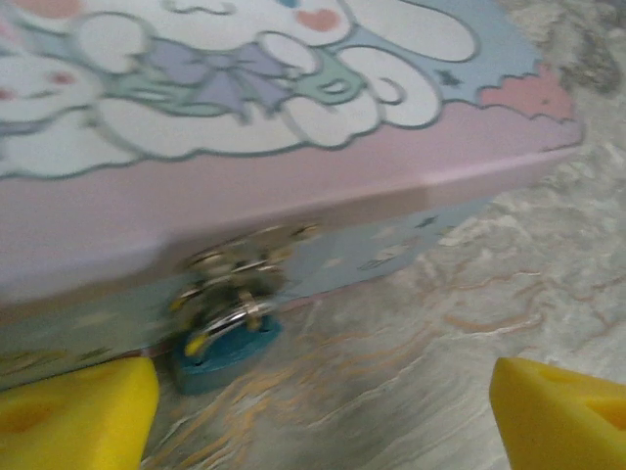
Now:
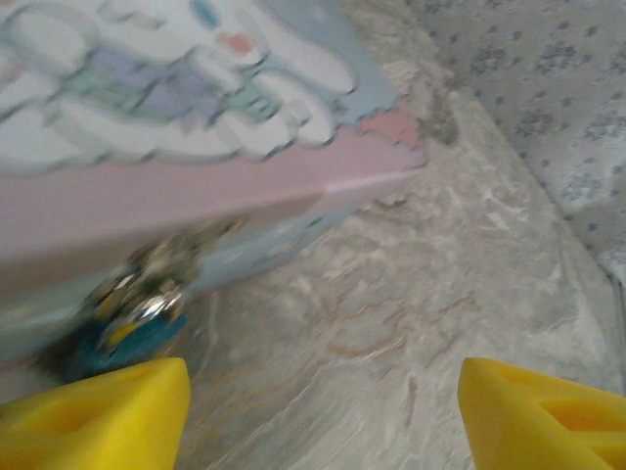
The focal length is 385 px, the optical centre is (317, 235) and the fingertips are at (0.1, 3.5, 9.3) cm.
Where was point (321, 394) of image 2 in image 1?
[435, 367]
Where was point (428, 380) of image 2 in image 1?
[577, 366]
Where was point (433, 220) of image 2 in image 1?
[584, 183]
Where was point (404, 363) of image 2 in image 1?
[542, 344]
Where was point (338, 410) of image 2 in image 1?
[457, 387]
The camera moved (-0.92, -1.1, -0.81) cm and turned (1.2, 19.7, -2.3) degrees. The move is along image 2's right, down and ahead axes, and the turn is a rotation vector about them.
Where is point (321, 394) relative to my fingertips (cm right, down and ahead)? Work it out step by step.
In image 1: (435, 367)
Lens distortion: small
Without the rotation = (435, 367) rotated by (-1.2, -19.7, 2.3) degrees = (294, 372)
Disparity in x = 294 - 321 = -27 px
Pixels from centre = 294 - 317 = -23 px
Depth = (focal length * move right - pixels from centre * move ahead) / disparity = (385 * (-0.92) - (-23) * (-0.81)) / (-27) = (-354.2 - 18.63) / (-27) = -372.83 / (-27) = 13.8 cm
Right of the camera = (x - centre x) * depth / focal length = (321 - 317) * 13.8 / 385 = 0.1 cm
Down from the camera = (y - centre y) * depth / focal length = (394 - 235) * 13.8 / 385 = 5.7 cm
Offset = (right, down, depth) - fingertips = (0.1, 5.7, 13.8) - (0.1, 3.5, 9.3) = (0.0, 2.2, 4.5) cm
Would the fingertips close on that exact spot? no
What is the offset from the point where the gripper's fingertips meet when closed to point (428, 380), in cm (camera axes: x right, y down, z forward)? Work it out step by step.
In image 1: (577, 366)
Lens distortion: small
Without the rotation = (577, 366) rotated by (-1.2, -19.7, 2.3) degrees = (412, 362)
Disparity in y = 362 - 380 = -18 px
Pixels from centre = 362 - 235 = 127 px
Depth = (focal length * move down - pixels from centre * move ahead) / disparity = (385 * (-1.1) - 127 * (-0.81)) / (-18) = (-423.5 - (-102.87)) / (-18) = -320.63 / (-18) = 17.8 cm
Right of the camera = (x - centre x) * depth / focal length = (428 - 317) * 17.8 / 385 = 5.1 cm
Down from the camera = (y - centre y) * depth / focal length = (380 - 235) * 17.8 / 385 = 6.7 cm
Offset = (right, down, depth) - fingertips = (5.1, 6.7, 17.8) - (0.1, 3.5, 9.3) = (5.0, 3.2, 8.5) cm
Would the fingertips close on that exact spot? no
